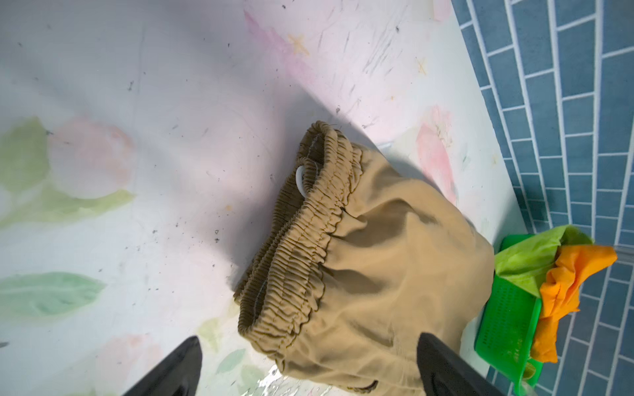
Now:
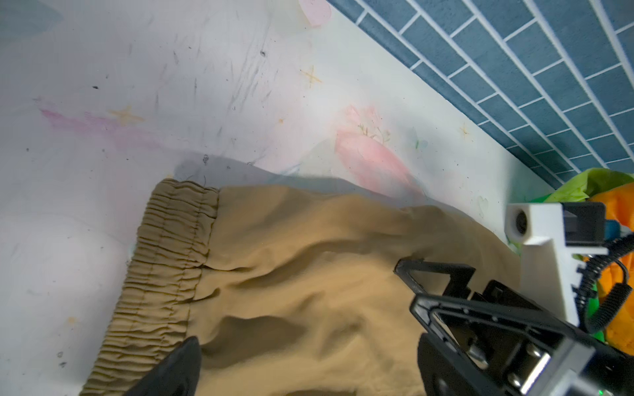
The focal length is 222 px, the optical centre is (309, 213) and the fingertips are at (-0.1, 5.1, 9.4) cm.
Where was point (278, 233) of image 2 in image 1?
[383, 197]
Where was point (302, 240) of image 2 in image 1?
[394, 208]
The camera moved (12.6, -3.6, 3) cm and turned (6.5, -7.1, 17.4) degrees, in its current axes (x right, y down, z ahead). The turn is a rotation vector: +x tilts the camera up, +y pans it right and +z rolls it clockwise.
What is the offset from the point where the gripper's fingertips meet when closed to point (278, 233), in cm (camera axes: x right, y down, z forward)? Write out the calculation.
Match in image 1: (383, 197)
Lens distortion: small
Without the rotation = (383, 197) rotated by (-6.5, 7.1, -17.4) degrees = (409, 195)
Shift in x = 409 - 278 = 131 px
Pixels from centre = 409 - 309 = 100 px
Depth = (focal length × move right - pixels from centre × move ahead) / shift = (222 × 12.6 - 100 × 3) / 131 = (2797.2 - 300) / 131 = 2497.2 / 131 = 19.1 cm
Right of the camera = (x - centre x) × depth / focal length = (278 - 309) × 19.1 / 222 = -2.7 cm
Down from the camera = (y - centre y) × depth / focal length = (233 - 213) × 19.1 / 222 = 1.7 cm
From the fingertips = (right, down, depth) - fingertips = (-2.7, 1.7, 19.1) - (-0.1, 5.1, 9.4) = (-2.6, -3.4, 9.7) cm
Is that point where the fingertips would close? no
